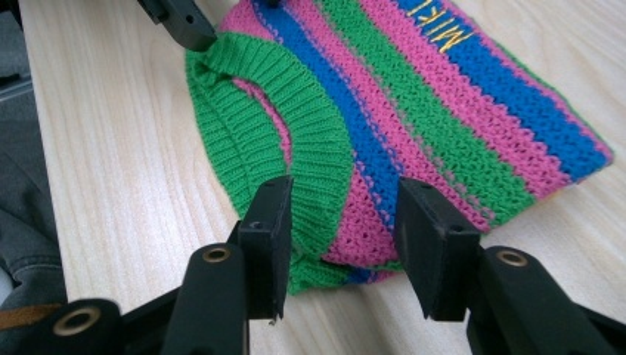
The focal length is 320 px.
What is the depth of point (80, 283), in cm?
12.6
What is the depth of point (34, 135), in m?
0.26
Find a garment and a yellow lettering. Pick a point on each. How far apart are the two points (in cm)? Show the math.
Garment: at (355, 93), depth ≈ 13.2 cm
Yellow lettering: at (452, 33), depth ≈ 13.5 cm
Gap in the image plane ≈ 5.0 cm
Depth gap = 13.5 - 13.2 = 0.3 cm
Total distance = √(gap in the image plane² + depth gap²) = √(5.0² + 0.3²) = 5.0 cm
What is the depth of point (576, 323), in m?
0.05
